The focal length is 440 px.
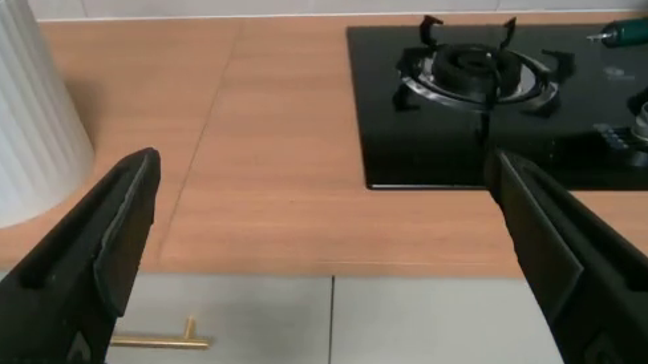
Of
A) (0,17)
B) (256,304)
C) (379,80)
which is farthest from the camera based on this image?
(379,80)

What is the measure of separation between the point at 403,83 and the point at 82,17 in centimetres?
67.4

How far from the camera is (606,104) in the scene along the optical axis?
0.574 meters

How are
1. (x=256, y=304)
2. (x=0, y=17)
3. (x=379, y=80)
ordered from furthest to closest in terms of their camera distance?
1. (x=379, y=80)
2. (x=256, y=304)
3. (x=0, y=17)

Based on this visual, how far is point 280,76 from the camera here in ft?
2.022

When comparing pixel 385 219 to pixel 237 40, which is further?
pixel 237 40

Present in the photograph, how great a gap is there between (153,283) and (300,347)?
7.94 inches

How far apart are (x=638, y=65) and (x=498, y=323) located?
0.449m

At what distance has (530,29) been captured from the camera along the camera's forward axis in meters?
0.743

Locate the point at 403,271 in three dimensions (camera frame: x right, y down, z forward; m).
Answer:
(0.068, 0.078, 0.387)

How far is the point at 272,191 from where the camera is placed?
0.441 m

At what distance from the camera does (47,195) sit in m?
0.406

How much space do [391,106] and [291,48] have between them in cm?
22.2

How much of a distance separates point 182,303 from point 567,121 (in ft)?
1.626

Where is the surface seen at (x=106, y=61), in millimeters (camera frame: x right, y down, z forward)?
(-342, -189, 648)

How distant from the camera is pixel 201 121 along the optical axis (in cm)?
53.1

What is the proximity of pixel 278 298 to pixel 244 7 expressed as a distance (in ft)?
1.965

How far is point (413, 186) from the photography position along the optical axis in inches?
17.73

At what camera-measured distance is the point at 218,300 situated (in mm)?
437

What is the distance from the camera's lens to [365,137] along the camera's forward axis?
0.508 m

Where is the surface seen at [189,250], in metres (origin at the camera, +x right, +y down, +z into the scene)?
(-0.122, 0.061, 0.383)

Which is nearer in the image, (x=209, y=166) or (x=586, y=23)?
(x=209, y=166)

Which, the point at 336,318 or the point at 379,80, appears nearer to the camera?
the point at 336,318
